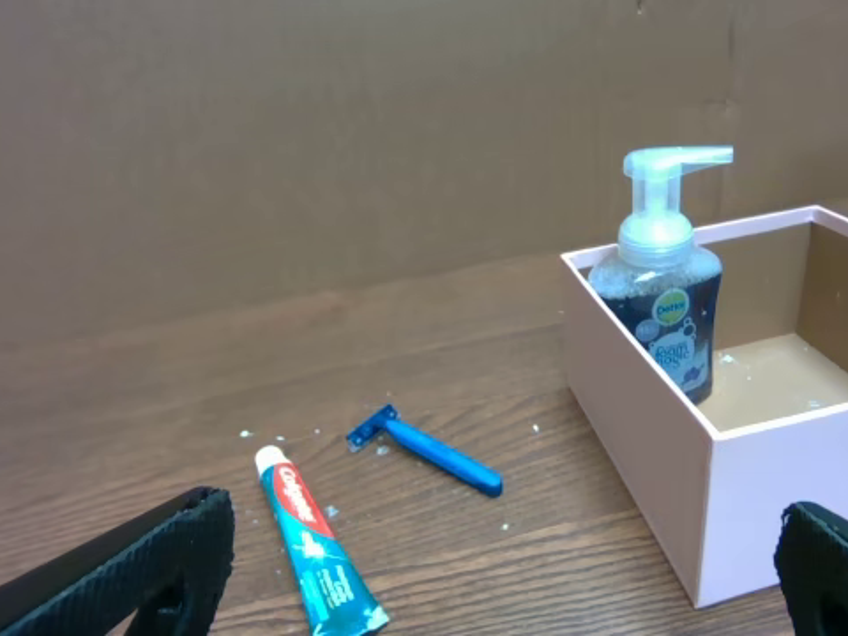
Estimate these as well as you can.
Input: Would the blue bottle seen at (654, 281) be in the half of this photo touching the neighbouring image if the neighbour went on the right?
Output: yes
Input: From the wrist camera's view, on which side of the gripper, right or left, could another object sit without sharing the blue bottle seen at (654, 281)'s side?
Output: left
